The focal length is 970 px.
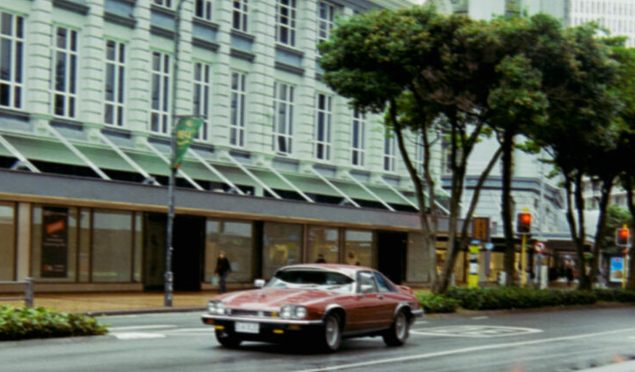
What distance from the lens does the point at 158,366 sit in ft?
40.8

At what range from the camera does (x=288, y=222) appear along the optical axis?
38.9 metres

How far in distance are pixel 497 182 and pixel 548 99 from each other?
4079cm

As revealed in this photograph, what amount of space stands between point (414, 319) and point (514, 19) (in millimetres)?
12974

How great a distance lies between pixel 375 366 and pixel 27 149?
1961 centimetres

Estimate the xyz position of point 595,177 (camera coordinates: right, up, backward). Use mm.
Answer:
(12302, 365, -43354)

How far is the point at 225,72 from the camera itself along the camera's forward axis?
127ft

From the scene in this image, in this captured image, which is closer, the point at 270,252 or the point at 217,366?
the point at 217,366

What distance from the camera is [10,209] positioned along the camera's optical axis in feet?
94.7

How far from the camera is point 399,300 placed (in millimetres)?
16775

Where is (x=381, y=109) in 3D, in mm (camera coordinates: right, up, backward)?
(1917, 2311, -29205)

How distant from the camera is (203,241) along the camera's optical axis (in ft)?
118

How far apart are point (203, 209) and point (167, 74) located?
612 centimetres

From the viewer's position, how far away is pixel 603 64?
92.3ft

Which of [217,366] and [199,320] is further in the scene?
[199,320]

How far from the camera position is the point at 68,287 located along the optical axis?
101ft

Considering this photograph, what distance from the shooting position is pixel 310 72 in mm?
43626

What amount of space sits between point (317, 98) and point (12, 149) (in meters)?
18.9

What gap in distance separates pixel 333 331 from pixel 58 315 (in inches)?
184

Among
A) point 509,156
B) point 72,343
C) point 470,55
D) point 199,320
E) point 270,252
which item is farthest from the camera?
point 270,252

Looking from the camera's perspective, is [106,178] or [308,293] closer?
[308,293]

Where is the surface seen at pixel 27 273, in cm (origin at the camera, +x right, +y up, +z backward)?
(-881, -266, -2922)

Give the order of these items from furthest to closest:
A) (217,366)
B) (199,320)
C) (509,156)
1. (509,156)
2. (199,320)
3. (217,366)
